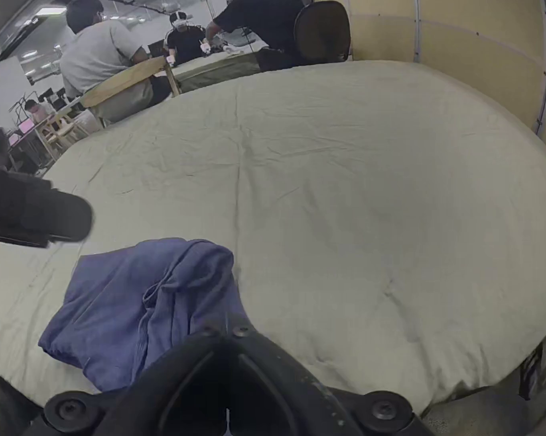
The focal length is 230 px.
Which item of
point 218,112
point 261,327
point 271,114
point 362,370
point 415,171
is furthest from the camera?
point 218,112

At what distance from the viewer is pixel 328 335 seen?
195 millimetres

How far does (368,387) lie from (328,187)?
0.257 m

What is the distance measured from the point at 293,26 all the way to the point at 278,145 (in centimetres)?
115.7

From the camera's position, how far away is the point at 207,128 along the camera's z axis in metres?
0.540

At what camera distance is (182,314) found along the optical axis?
0.196 meters

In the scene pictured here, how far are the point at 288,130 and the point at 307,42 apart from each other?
3.407 ft

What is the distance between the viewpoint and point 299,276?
0.794 ft

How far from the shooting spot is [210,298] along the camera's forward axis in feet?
0.701

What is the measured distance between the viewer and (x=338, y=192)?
1.041ft

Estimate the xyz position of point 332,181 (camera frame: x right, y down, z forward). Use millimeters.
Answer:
(91, -55, 335)

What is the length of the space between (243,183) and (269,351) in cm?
31.0

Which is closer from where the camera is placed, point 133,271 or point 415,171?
point 133,271

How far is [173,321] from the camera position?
0.191 metres

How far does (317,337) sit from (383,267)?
0.105 m

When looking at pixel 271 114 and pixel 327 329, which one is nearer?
pixel 327 329

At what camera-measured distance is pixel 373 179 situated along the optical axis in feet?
1.071

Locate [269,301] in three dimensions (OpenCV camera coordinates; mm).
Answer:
(-1, 87, 227)

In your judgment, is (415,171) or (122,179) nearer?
(415,171)

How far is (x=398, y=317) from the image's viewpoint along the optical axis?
0.637 ft

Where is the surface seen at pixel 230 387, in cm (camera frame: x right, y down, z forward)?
(-1.5, 7.3, 7.9)

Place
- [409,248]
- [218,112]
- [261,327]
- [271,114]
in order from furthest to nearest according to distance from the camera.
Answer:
[218,112], [271,114], [409,248], [261,327]

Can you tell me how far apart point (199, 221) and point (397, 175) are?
1.031 ft
